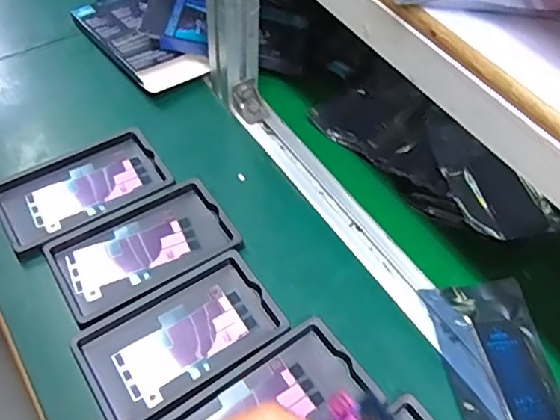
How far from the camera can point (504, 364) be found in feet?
1.54

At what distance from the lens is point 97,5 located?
2.329 ft

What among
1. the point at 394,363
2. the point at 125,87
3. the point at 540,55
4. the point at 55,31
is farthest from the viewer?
the point at 55,31

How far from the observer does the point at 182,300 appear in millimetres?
493

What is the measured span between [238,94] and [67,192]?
21.0cm

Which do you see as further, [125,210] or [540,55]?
[125,210]

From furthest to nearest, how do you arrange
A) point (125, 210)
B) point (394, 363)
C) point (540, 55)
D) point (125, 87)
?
point (125, 87) > point (125, 210) > point (394, 363) > point (540, 55)

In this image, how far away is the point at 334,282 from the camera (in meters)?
0.51

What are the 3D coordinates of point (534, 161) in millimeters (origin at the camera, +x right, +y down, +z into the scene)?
(165, -31, 364)

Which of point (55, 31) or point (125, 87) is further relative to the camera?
point (55, 31)

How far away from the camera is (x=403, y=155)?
59.9 cm

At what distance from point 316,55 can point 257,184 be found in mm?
217

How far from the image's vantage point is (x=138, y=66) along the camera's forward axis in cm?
64.4

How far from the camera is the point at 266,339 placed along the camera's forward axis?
46.5 centimetres

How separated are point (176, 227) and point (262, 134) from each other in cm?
15.5

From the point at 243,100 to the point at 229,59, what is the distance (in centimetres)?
5.3

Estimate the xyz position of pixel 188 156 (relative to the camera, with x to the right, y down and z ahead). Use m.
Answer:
(-0.096, -0.056, 0.592)

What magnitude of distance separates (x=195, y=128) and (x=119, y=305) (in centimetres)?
22.4

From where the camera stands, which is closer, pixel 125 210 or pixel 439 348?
pixel 439 348

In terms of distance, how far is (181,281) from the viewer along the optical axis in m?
0.49

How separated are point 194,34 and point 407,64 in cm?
31.1

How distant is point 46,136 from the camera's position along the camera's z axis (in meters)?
0.60

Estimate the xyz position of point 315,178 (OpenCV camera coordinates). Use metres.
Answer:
(0.037, -0.034, 0.600)
